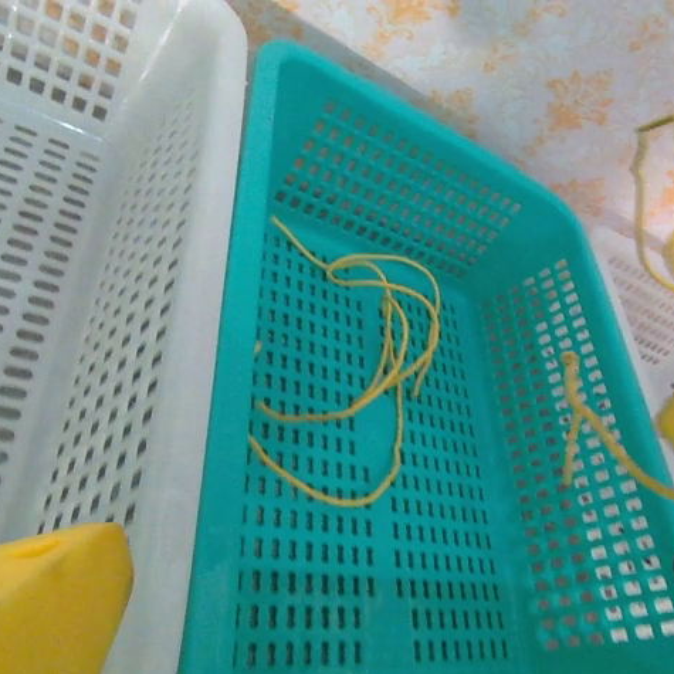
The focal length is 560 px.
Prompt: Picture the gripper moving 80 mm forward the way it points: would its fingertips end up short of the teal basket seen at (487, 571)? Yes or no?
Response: Yes.

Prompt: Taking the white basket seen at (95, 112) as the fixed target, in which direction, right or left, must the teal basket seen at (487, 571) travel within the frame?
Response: Left.

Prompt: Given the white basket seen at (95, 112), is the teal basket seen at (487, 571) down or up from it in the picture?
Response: Down.

